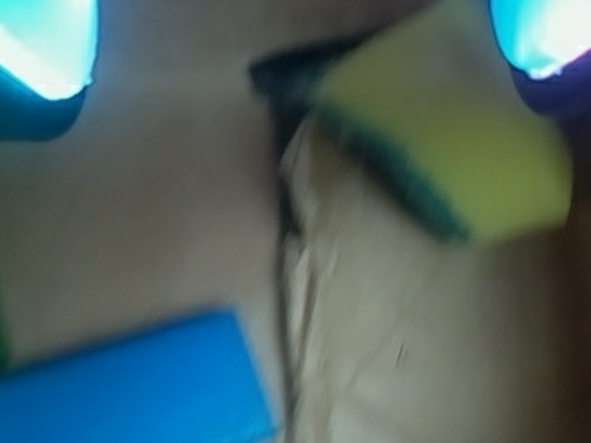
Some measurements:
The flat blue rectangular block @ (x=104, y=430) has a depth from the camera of 10 cm.
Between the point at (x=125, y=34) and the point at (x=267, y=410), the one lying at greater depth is the point at (x=125, y=34).
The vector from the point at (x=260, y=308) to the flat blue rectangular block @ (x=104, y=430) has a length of 4 cm.
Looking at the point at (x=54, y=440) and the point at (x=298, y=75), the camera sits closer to the point at (x=54, y=440).
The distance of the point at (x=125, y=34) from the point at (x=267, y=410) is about 10 cm.
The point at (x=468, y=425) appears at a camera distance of 13 cm.
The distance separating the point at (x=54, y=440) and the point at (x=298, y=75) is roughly 10 cm.
